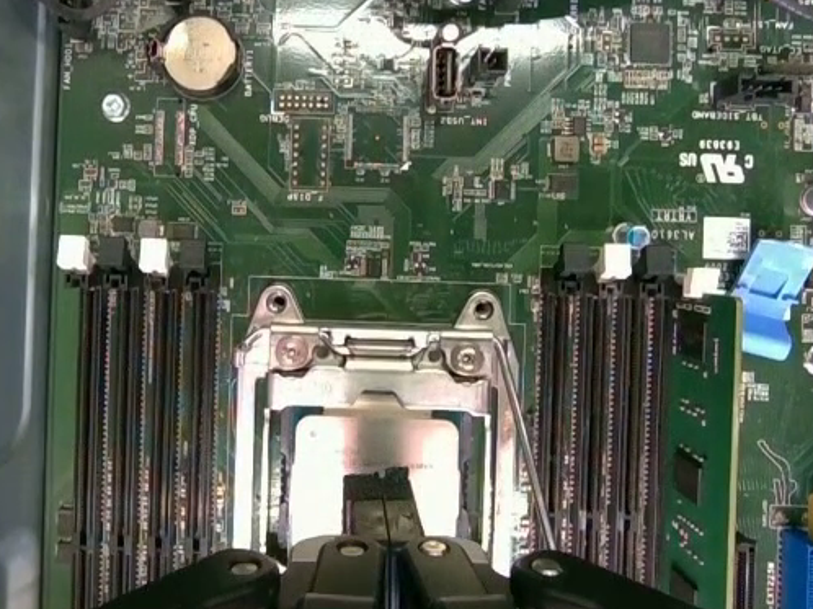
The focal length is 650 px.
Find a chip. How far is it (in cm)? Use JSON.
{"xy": [647, 36], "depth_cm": 17.6}
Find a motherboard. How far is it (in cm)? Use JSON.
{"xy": [371, 191], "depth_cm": 17.7}
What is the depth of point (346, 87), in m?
0.177
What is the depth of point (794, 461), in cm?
17.5
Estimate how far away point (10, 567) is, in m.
0.168
